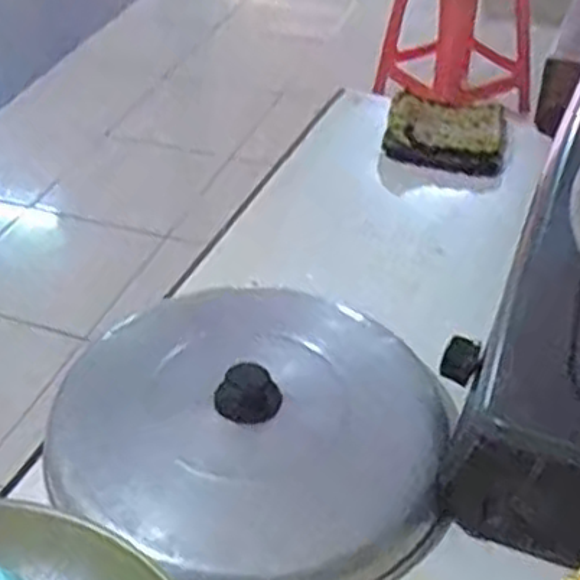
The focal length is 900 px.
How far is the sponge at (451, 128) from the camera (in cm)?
117.0
